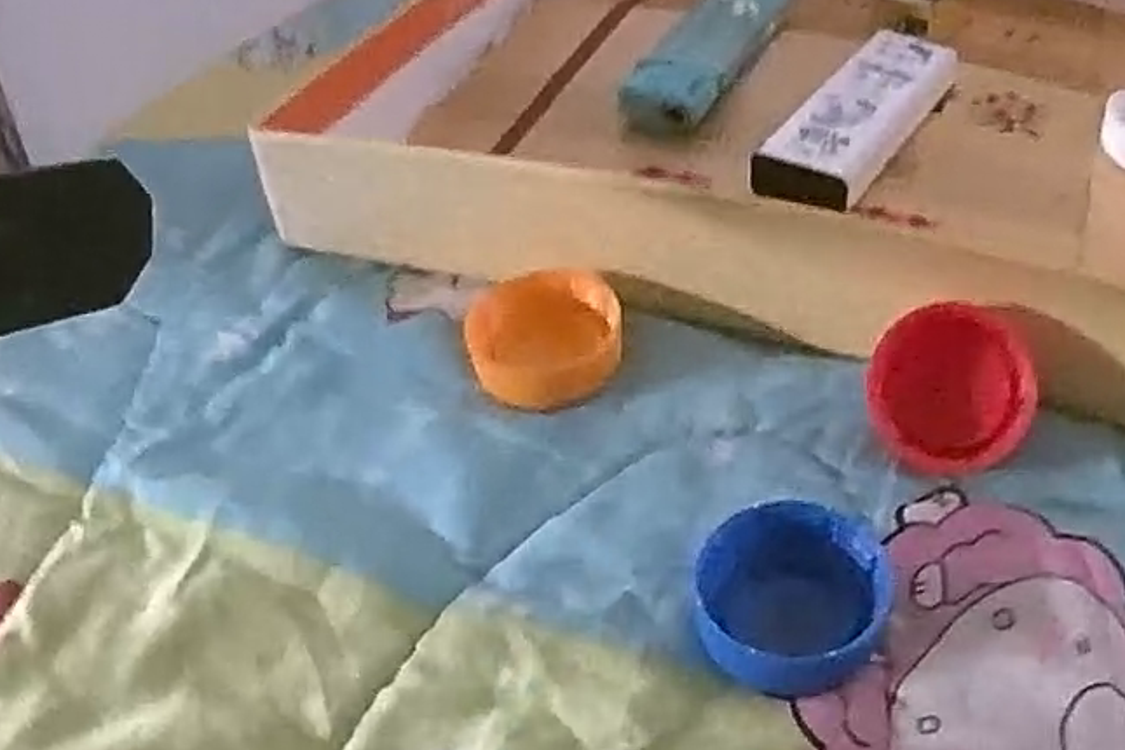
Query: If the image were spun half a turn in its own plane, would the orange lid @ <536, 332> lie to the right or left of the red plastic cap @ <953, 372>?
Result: right
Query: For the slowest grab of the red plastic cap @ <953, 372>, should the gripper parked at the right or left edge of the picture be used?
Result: left
